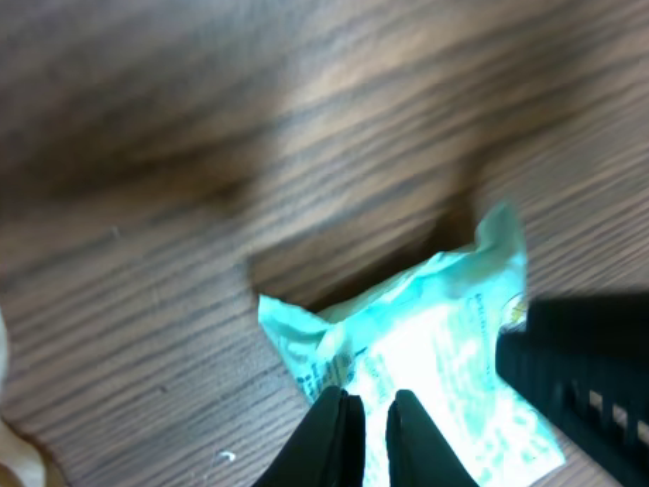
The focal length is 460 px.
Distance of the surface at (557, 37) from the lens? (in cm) Approximately 13.1 cm
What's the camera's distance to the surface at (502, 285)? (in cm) Approximately 12.0 cm
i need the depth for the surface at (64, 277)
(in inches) Approximately 4.7 in
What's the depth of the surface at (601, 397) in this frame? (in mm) Approximately 82 mm
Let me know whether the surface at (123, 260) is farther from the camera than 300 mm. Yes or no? No
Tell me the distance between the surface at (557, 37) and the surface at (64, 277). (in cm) Approximately 15.2 cm
